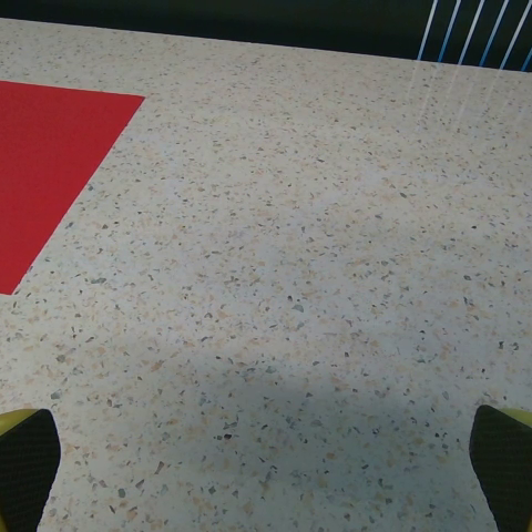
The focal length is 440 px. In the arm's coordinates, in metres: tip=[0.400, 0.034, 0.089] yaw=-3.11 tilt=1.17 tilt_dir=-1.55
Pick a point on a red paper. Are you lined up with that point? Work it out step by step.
Red paper: at (2, 154)
Spot straight below the gripper: (258, 514)
Offset right in the picture ~ -0.170 m
Offset up in the picture ~ 0.209 m
Picture right, in the arm's axes = (cos(yaw), sin(yaw)) = (cos(-3.11), sin(-3.11)) = (-1.000, -0.032)
Picture up, in the arm's axes = (-sin(yaw), cos(yaw)) = (0.032, -1.000)
Move = offset right * picture right + offset up * picture up = -0.170 * (-1.000, -0.032) + 0.209 * (0.032, -1.000) = (0.177, -0.204) m
New position = tip + move = (0.400, 0.034) + (0.177, -0.204) = (0.577, -0.170) m
Distance to move = sqrt(0.177**2 + (-0.204)**2) = 0.270 m
Lined up (within 0.02 m)? 0.270 >= 0.02, so no
